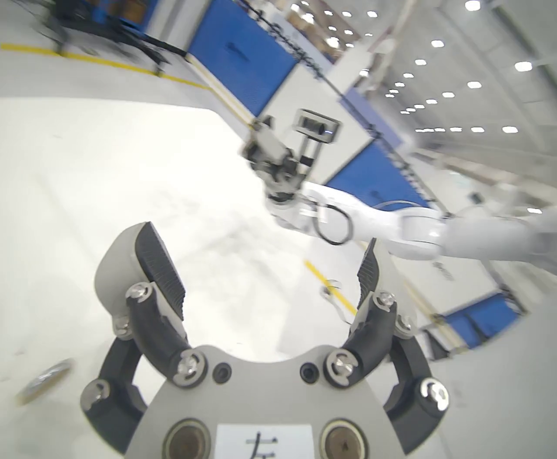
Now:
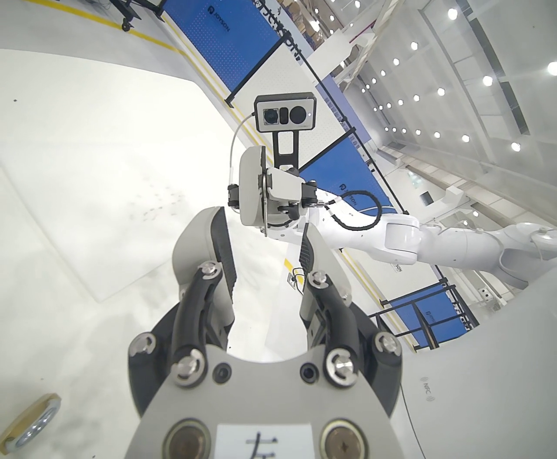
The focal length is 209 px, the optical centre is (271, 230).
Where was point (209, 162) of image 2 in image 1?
[224, 176]
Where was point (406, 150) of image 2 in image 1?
[445, 150]
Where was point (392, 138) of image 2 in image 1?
[428, 139]
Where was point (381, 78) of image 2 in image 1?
[406, 81]
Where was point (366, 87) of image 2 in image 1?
[393, 92]
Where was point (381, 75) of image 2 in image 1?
[405, 78]
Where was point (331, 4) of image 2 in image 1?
[346, 19]
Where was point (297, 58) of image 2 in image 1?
[316, 77]
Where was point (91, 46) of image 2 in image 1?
[130, 93]
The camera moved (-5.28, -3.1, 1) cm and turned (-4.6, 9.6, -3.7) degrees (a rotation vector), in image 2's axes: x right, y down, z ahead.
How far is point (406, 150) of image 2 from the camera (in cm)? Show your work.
Match in image 1: (445, 150)
Lens distortion: too large to triangulate
Depth ≈ 713.9 cm
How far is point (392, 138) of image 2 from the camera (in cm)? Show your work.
Match in image 1: (428, 139)
Lens distortion: too large to triangulate
Depth ≈ 738.2 cm
